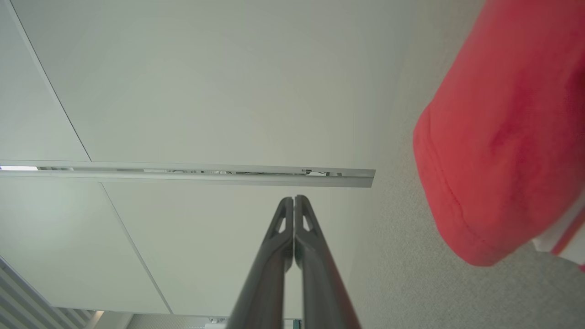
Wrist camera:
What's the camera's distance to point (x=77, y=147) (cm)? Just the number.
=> 66.9
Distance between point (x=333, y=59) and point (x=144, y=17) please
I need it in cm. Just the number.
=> 45.4
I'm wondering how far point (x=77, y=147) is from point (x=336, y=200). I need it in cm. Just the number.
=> 85.1
